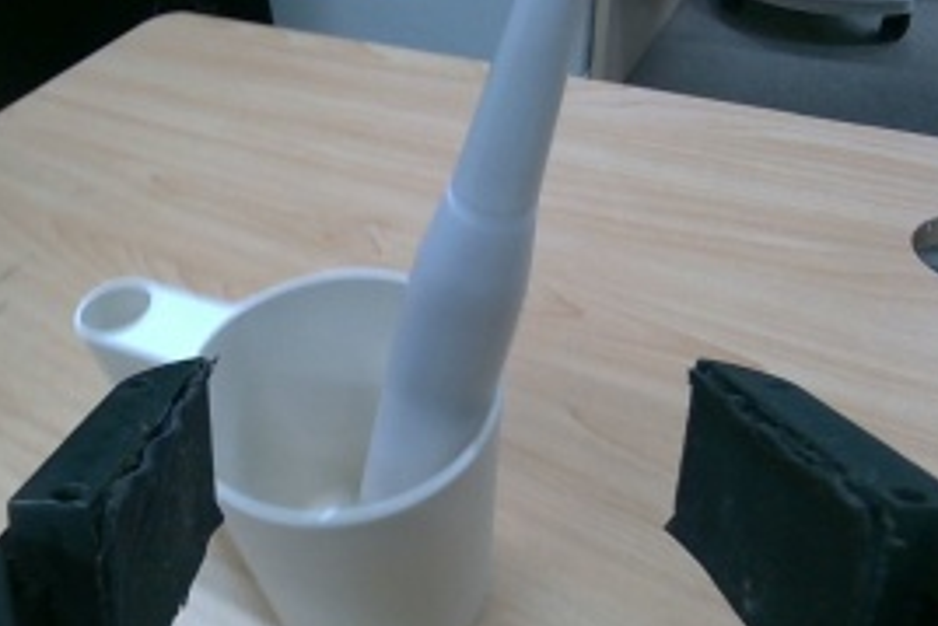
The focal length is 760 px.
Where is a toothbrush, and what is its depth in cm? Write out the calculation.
Pixel: (470, 271)
Opposite edges: (438, 210), (533, 236)
Size in the image = √((533 − 438)² + (236 − 210)²) = 98 px
Actual size ≈ 1.8 cm
Depth = focal length × actual size ÷ size in the image = 760 × 1.8 ÷ 98 = 14.0 cm
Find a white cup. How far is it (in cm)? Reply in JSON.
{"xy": [372, 571], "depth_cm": 16.8}
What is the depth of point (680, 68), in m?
1.579
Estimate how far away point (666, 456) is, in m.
0.264
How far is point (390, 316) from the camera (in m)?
0.205
